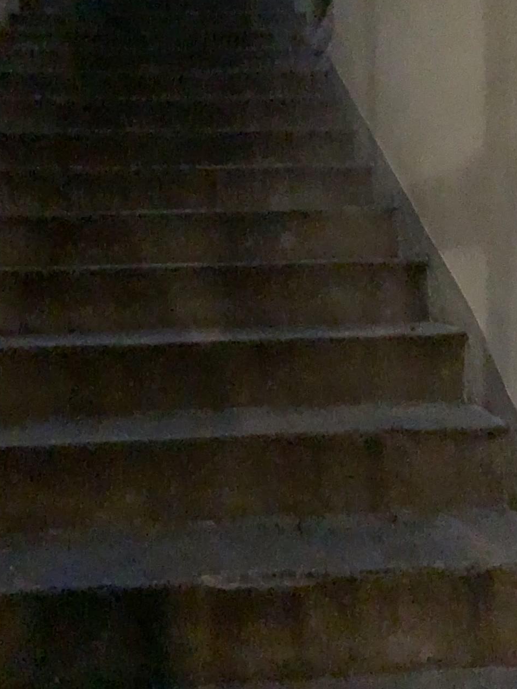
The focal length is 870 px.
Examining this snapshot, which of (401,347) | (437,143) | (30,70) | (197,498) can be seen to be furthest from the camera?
(30,70)

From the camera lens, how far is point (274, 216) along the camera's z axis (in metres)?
2.89

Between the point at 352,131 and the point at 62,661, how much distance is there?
8.50 feet

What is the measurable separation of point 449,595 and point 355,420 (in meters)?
0.48

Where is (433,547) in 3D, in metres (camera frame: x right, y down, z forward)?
(0.33, 0.38, 1.65)

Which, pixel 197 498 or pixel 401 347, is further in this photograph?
pixel 401 347

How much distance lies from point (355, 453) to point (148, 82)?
274 cm

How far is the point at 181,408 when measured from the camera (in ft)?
6.76

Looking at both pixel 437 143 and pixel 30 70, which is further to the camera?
pixel 30 70

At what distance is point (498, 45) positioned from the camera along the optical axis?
1859mm

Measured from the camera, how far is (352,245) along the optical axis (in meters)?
2.67

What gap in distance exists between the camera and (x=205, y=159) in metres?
3.35

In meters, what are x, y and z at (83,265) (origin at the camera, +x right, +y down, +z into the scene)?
(-0.52, -0.23, 2.56)

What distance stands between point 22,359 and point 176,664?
914 mm

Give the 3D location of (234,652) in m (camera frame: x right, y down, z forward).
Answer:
(-0.04, 0.52, 1.52)

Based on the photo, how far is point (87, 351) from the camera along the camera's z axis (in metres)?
2.16

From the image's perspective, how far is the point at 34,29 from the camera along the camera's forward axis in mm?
4665

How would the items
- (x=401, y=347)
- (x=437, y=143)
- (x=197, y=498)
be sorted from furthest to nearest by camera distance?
(x=437, y=143) > (x=401, y=347) > (x=197, y=498)

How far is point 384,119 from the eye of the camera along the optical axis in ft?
9.73

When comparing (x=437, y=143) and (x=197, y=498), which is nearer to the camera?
(x=197, y=498)

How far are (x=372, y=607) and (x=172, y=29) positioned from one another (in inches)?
153

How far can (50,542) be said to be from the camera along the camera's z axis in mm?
1711

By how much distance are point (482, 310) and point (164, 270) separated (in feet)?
3.16
